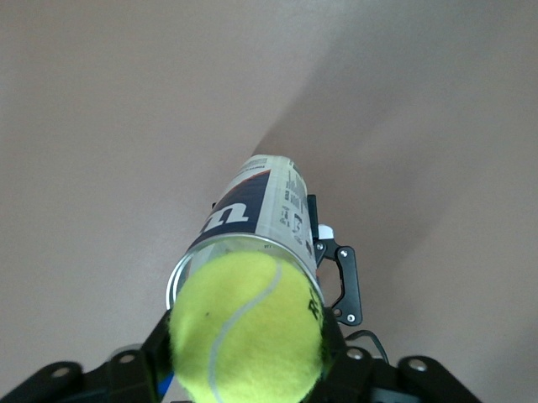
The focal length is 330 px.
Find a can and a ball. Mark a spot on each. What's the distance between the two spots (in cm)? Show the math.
Can: at (261, 213), depth ~ 17.2 cm
Ball: at (247, 321), depth ~ 11.8 cm
Offset in the image plane ~ 3.7 cm
Depth offset = 17.2 - 11.8 = 5.4 cm
Total distance = sqrt(offset in the image plane**2 + depth offset**2) = sqrt(3.7**2 + 5.4**2) = 6.5 cm
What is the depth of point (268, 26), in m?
0.308
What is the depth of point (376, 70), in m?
0.316
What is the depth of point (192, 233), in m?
0.374
